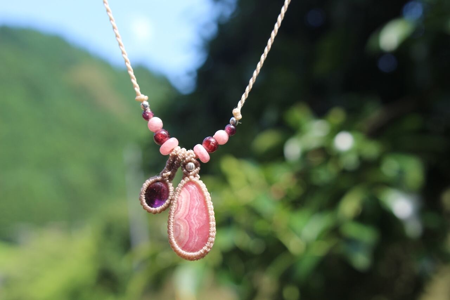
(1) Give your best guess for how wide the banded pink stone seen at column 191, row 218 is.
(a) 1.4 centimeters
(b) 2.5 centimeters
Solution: a
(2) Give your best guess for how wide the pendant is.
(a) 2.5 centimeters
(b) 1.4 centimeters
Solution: a
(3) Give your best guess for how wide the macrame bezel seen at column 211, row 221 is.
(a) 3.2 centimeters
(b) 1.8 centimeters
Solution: b
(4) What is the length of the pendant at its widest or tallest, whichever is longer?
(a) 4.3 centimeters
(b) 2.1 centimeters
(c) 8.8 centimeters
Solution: a
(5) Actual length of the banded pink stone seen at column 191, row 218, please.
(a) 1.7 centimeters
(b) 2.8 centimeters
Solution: b
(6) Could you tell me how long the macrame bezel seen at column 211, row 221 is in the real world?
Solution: 3.3 centimeters
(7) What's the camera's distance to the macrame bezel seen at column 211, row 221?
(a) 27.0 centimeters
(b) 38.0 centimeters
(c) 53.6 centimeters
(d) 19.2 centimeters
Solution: a
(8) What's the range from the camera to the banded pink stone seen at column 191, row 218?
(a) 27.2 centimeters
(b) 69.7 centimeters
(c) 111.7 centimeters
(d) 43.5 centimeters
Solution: a
